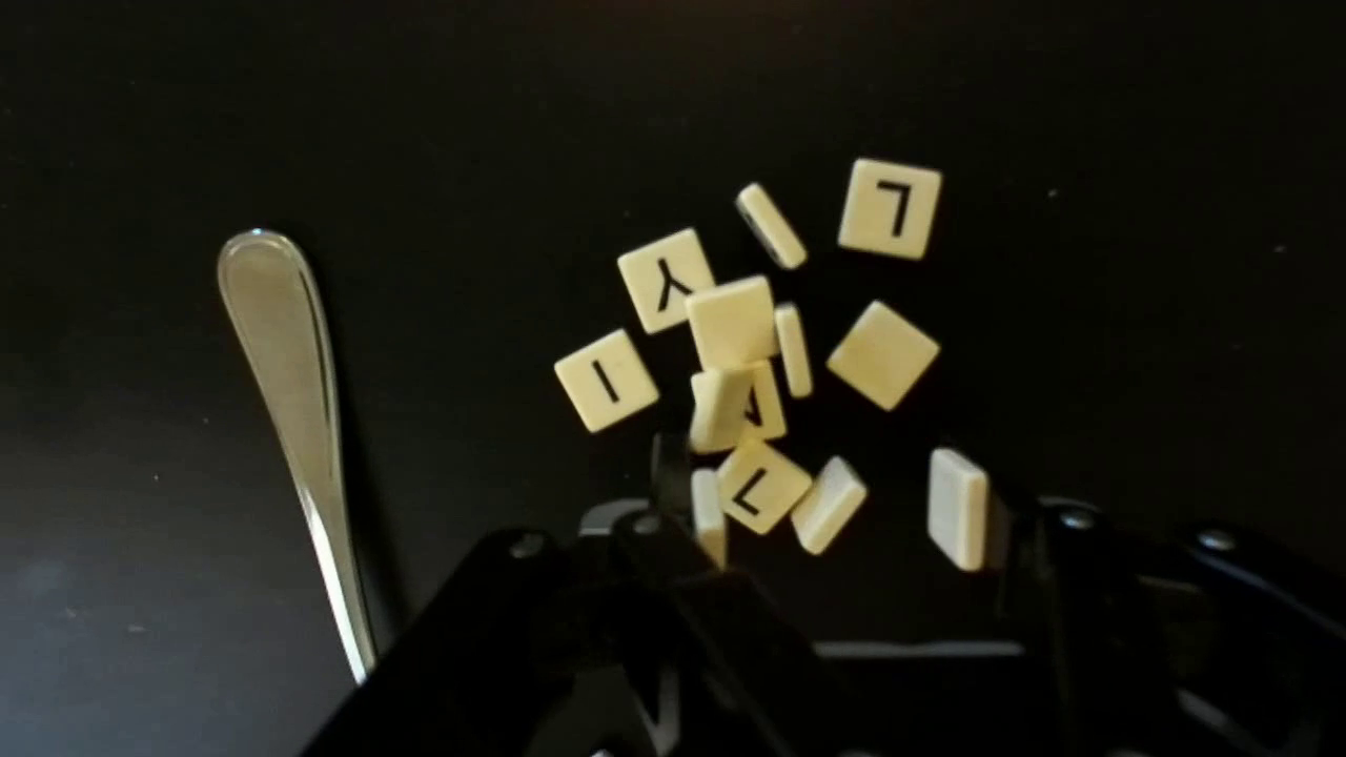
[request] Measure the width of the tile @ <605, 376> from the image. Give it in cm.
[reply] 1.9 centimeters.
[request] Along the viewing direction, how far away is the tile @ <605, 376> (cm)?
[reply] 18.1 centimeters.
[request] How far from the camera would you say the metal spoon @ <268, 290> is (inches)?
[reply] 7.2 inches.
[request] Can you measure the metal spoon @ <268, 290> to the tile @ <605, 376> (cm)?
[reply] 8.3 centimeters.
